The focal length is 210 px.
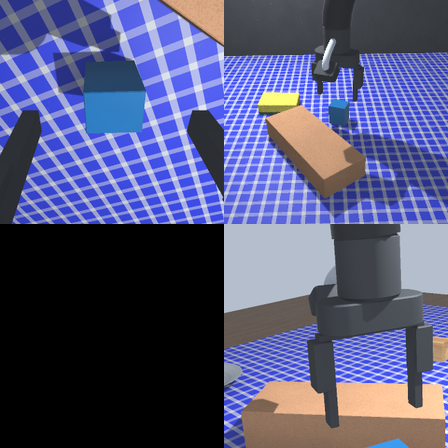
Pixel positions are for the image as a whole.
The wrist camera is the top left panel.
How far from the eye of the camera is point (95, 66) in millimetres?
181

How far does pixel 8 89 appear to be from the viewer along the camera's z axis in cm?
20.2

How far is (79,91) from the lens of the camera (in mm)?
209

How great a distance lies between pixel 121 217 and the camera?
1.158 feet

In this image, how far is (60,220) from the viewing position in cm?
35.3

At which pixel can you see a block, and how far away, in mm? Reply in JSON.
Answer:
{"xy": [113, 97], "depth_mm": 151}

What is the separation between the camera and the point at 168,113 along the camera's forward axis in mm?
233
